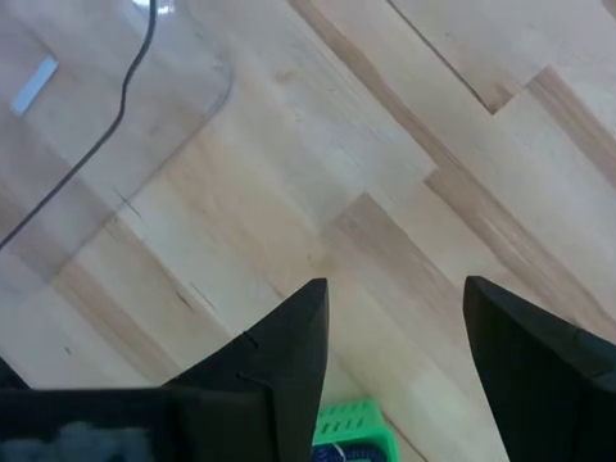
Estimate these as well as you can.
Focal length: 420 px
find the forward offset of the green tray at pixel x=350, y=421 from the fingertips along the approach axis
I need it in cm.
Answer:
9.5 cm
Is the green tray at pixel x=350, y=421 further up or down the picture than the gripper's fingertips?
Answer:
down
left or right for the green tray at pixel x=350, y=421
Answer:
left
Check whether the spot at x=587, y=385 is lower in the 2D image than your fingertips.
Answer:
yes
